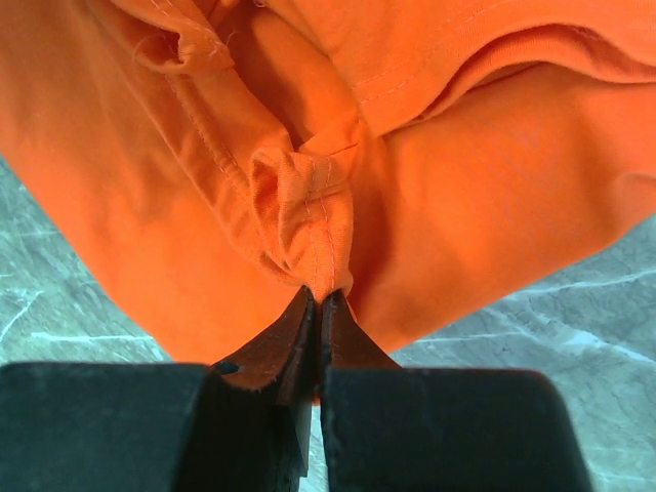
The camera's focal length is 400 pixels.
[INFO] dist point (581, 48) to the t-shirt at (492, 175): 5.0 cm
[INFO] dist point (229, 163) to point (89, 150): 8.6 cm
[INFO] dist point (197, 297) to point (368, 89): 13.5 cm
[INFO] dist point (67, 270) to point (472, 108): 25.8 cm
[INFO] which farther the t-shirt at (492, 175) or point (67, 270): point (67, 270)
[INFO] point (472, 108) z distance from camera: 14.2 cm
